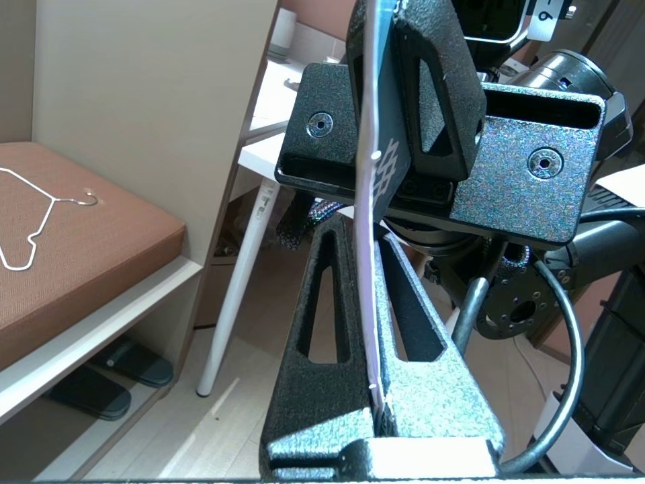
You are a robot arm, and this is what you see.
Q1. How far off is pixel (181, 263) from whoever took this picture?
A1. It's 0.981 m away.

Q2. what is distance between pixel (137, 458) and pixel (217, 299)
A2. They're about 0.519 m apart.

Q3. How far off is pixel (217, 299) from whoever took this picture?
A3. Somewhere near 1.395 m.

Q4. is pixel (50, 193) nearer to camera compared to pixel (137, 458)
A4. yes

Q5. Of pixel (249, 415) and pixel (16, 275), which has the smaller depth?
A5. It's pixel (16, 275).

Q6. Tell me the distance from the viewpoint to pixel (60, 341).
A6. Roughly 0.689 m from the viewpoint.

